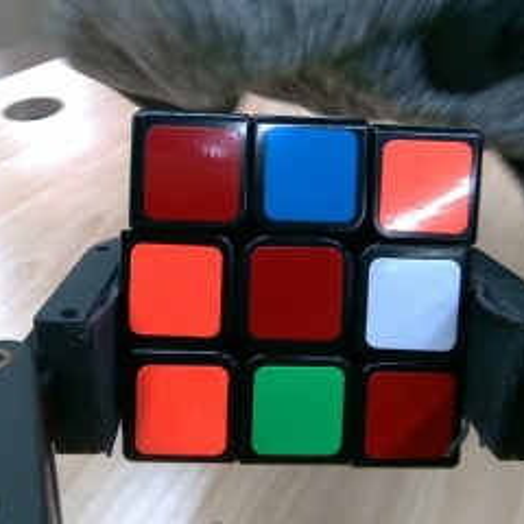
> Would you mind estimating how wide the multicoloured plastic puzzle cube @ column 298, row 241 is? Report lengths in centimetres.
about 6.0 cm
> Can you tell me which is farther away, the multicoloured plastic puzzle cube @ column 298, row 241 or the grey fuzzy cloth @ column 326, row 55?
the grey fuzzy cloth
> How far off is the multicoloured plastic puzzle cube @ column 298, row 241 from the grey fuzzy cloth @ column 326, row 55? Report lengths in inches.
about 2.4 in
